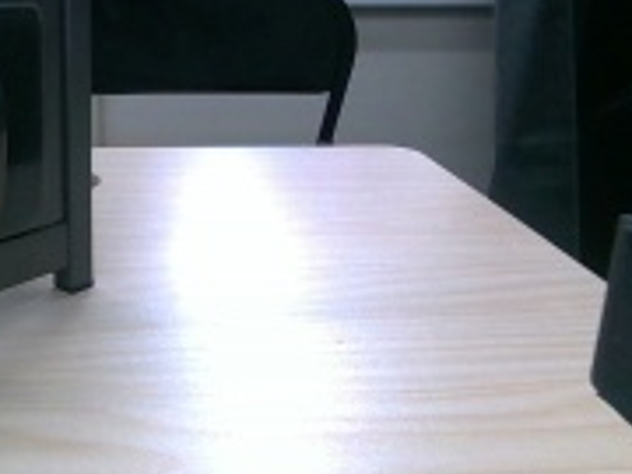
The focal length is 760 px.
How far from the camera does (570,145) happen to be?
1.366 m

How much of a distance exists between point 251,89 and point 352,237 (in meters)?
0.741

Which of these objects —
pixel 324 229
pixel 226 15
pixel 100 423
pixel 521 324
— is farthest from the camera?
pixel 226 15

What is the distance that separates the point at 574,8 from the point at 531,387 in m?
1.255

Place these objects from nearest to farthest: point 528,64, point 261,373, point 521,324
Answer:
point 261,373 → point 521,324 → point 528,64

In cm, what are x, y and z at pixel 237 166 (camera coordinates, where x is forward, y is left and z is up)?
(40.8, 4.3, 3.8)

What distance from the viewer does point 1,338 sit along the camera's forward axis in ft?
0.664

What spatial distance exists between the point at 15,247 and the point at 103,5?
0.752 metres

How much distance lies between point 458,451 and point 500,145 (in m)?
1.273

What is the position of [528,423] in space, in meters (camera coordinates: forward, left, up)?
(0.190, -0.047, -0.042)

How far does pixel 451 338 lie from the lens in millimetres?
229

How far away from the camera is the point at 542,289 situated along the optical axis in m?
0.271

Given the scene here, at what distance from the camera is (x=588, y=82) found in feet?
4.497

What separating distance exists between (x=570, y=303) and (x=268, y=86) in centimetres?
80.4

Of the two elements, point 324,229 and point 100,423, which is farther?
point 324,229

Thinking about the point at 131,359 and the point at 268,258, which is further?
the point at 268,258

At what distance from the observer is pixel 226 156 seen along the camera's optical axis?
1.414 ft

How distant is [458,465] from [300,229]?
0.511 feet

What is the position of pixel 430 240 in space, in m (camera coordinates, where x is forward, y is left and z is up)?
(0.313, -0.043, -0.001)

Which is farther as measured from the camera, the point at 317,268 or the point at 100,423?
the point at 317,268

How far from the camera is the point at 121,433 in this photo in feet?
0.547

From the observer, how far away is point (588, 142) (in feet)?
4.554

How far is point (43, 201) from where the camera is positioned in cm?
21.7
